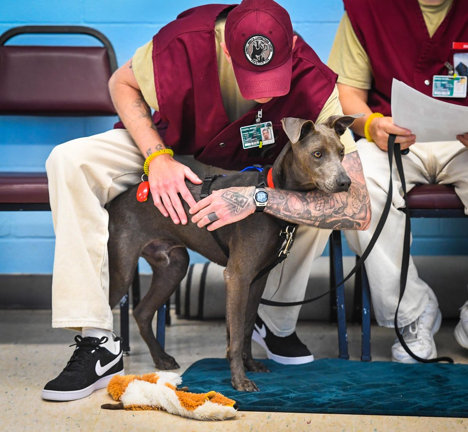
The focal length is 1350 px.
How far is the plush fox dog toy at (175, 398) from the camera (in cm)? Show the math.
Opposite edges: (107, 387), (235, 402)
Physical size ≈ 28.0 cm
Size in the image = sqrt((235 - 107)^2 + (402 - 387)^2) = 129 px
Distance from the camera = focal length * physical size / size in the image = 1350 * 28.0 / 129 = 293.0 cm
